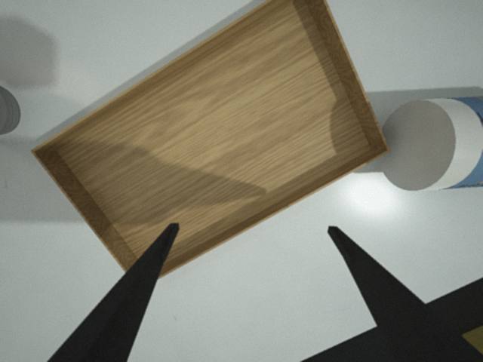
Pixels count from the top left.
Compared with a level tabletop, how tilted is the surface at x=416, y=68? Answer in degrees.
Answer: 0 deg
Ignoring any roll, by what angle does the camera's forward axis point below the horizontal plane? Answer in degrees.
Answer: 79 deg
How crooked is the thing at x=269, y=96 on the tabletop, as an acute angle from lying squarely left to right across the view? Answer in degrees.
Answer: 30 deg
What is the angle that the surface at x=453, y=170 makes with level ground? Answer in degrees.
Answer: 25 deg
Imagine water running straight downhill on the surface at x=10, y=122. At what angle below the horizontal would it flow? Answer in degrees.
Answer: 74 deg
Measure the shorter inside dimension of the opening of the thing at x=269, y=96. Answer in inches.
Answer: 4.8 inches
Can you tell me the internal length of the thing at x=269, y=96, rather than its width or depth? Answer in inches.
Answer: 8.4 inches
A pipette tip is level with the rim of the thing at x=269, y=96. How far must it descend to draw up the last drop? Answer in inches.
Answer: 0.7 inches
